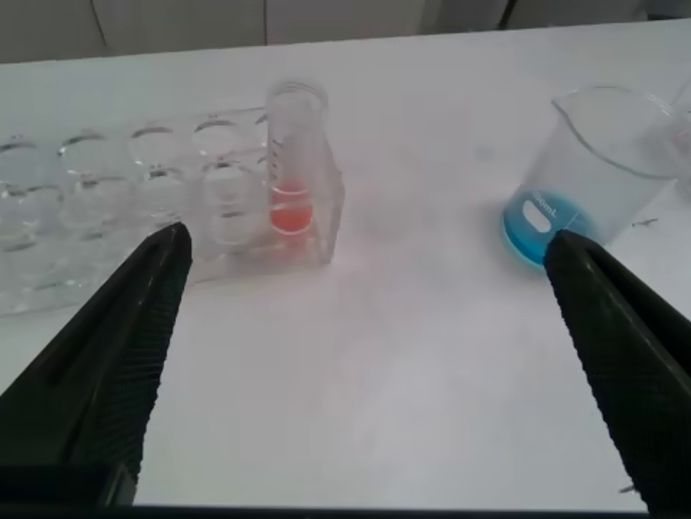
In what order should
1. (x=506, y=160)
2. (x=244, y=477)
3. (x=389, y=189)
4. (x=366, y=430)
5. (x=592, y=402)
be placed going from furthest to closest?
(x=506, y=160)
(x=389, y=189)
(x=592, y=402)
(x=366, y=430)
(x=244, y=477)

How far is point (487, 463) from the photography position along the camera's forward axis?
0.259 metres

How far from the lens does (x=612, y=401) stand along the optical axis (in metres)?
0.094

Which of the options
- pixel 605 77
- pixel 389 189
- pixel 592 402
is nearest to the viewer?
pixel 592 402

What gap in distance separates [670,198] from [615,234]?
0.400 feet

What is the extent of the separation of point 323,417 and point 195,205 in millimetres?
136

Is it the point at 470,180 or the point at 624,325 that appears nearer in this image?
the point at 624,325

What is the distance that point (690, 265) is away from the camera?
355mm

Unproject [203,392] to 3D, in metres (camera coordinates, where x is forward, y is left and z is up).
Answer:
(0.256, 0.079, -0.074)

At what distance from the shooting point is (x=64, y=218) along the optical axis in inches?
9.07

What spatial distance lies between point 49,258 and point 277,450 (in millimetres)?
158

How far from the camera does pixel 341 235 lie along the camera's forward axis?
327 millimetres

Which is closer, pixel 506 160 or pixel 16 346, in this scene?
pixel 16 346

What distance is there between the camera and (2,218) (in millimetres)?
224

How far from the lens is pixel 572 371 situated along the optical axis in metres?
0.296

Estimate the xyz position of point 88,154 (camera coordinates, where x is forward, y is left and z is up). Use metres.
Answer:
(0.251, 0.143, 0.058)

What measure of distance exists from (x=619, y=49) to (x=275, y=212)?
45.3 cm

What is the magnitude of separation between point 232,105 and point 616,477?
0.367m

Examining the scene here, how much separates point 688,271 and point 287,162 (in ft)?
1.012

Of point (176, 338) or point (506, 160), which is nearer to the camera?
point (176, 338)

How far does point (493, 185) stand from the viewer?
1.222 feet

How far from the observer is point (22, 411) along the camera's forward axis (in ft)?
0.215

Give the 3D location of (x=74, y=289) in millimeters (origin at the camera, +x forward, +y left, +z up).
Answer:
(271, 163, -18)
